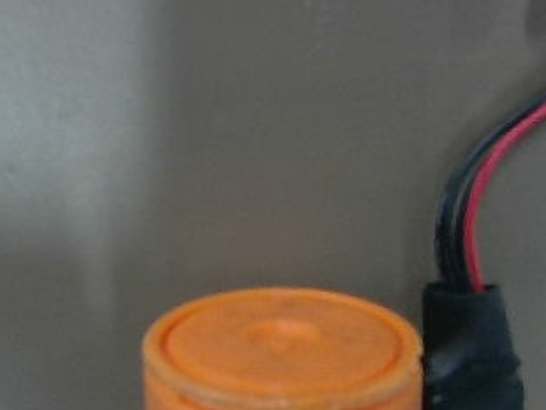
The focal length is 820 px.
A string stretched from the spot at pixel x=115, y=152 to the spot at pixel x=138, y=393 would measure 50 millimetres.
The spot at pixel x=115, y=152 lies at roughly 150 millimetres from the camera.
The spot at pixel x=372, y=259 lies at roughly 164 millimetres from the camera.
